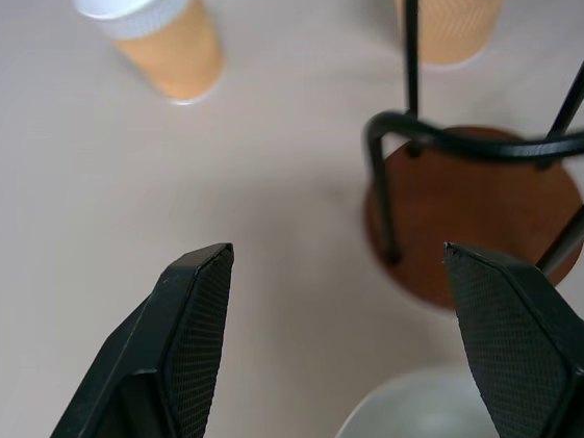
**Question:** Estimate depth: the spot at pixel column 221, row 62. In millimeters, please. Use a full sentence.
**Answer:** Relative to the camera, the spot at pixel column 221, row 62 sits at a depth of 314 millimeters.

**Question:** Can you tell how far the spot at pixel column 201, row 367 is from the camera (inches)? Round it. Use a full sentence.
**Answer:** The camera is separated from the spot at pixel column 201, row 367 by 3 inches.

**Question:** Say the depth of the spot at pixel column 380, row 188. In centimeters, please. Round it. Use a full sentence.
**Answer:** The camera is separated from the spot at pixel column 380, row 188 by 15 centimeters.

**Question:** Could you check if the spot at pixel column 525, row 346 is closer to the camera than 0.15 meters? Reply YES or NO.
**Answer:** YES

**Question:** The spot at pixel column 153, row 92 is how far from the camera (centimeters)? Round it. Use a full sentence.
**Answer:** In this image, the depth of the spot at pixel column 153, row 92 is roughly 33 centimeters.

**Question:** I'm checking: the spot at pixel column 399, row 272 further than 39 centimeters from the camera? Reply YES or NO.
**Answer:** NO

